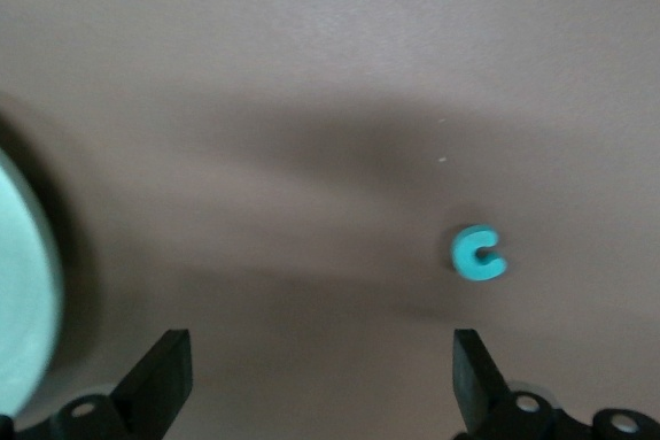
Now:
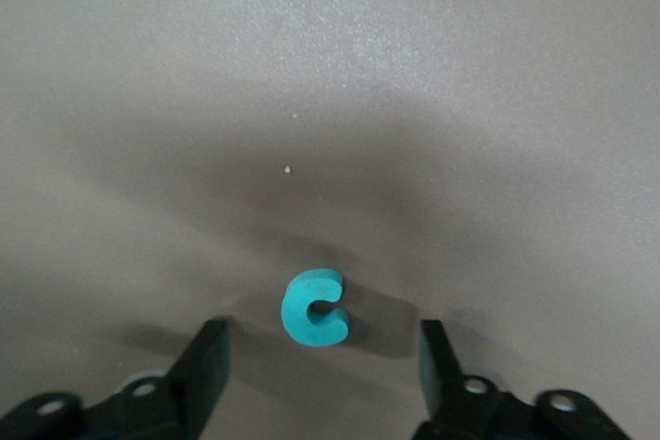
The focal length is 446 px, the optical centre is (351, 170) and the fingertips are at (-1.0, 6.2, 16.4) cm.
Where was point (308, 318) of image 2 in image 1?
[474, 260]
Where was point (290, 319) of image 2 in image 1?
[462, 262]
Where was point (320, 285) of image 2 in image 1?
[480, 236]
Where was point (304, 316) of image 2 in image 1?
[472, 259]
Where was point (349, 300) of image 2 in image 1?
[501, 244]
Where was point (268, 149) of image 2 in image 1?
[424, 146]
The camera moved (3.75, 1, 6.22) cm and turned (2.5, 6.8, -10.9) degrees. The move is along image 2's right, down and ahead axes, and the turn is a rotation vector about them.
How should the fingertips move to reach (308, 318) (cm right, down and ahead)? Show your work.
In image 1: (474, 260)
Lens distortion: small
Without the rotation = (474, 260) rotated by (-2.5, -6.8, 10.9) degrees = (399, 295)
Disparity in x = 399 − 308 = 91 px
Pixels from centre = 399 − 351 = 48 px
Depth = (focal length × move right − pixels from centre × move ahead) ÷ disparity = (446 × 3.75 − 48 × 6.22) ÷ 91 = (1672.5 − 298.56) ÷ 91 = 1373.94 ÷ 91 = 15.1 cm
Right of the camera = (x − centre x) × depth ÷ focal length = (308 − 351) × 15.1 ÷ 446 = -1.5 cm
Down from the camera = (y − centre y) × depth ÷ focal length = (318 − 170) × 15.1 ÷ 446 = 5.0 cm
Offset = (right, down, depth) − fingertips = (-1.5, 5.0, 15.1) − (-1.0, 6.2, 16.4) = (-0.5, -1.2, -1.3) cm
If I closed now, would that point be between the fingertips? maybe
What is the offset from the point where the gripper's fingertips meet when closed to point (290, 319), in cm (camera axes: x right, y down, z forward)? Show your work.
In image 1: (462, 262)
Lens distortion: small
Without the rotation = (462, 262) rotated by (-2.5, -6.8, 10.9) degrees = (387, 295)
Disparity in x = 387 − 290 = 97 px
Pixels from centre = 387 − 351 = 36 px
Depth = (focal length × move right − pixels from centre × move ahead) ÷ disparity = (446 × 3.75 − 36 × 6.22) ÷ 97 = (1672.5 − 223.92) ÷ 97 = 1448.58 ÷ 97 = 14.9 cm
Right of the camera = (x − centre x) × depth ÷ focal length = (290 − 351) × 14.9 ÷ 446 = -2.0 cm
Down from the camera = (y − centre y) × depth ÷ focal length = (319 − 170) × 14.9 ÷ 446 = 5.0 cm
Offset = (right, down, depth) − fingertips = (-2.0, 5.0, 14.9) − (-1.0, 6.2, 16.4) = (-1.0, -1.2, -1.5) cm
If I closed now, would that point be between the fingertips? maybe
